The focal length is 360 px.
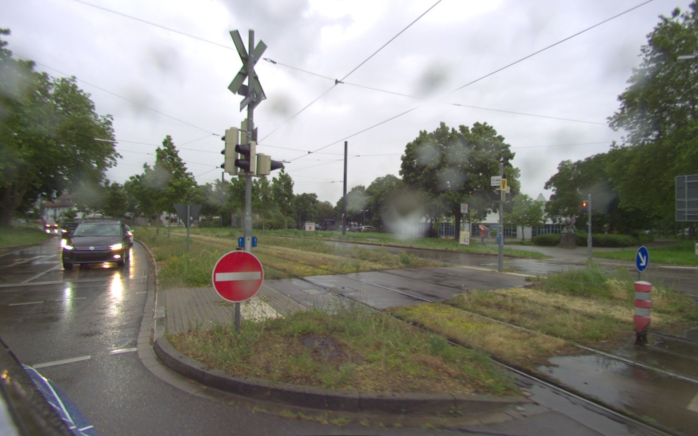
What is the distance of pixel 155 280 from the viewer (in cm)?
947

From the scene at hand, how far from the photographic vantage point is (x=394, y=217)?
190 ft

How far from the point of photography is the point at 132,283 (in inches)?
373

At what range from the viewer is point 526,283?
33.0 ft

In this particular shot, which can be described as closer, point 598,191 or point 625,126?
point 625,126

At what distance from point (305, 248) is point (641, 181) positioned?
28.9 meters

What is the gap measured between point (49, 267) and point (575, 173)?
57421 millimetres

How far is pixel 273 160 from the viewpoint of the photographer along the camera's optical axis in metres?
7.10

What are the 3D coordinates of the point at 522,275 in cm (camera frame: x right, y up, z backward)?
(588, -188, -1190)

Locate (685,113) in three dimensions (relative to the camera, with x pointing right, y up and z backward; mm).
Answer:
(24192, 7078, -25660)

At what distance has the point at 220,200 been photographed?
262 feet

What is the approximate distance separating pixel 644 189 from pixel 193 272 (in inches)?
1388

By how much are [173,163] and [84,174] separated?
22.8 metres

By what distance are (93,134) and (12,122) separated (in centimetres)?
1588

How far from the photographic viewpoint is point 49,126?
33599 millimetres

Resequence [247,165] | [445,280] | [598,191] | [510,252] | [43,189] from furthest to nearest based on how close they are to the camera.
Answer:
[598,191] → [43,189] → [510,252] → [445,280] → [247,165]

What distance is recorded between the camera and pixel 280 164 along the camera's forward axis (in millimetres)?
7189

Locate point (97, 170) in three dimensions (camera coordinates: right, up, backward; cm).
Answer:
(-2857, 518, -4216)

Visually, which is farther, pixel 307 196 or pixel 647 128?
pixel 307 196

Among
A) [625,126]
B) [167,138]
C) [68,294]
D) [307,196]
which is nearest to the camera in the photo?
[68,294]

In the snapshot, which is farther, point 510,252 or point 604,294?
point 510,252

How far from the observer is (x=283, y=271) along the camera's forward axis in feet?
39.6

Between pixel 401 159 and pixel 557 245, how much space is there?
18.1m
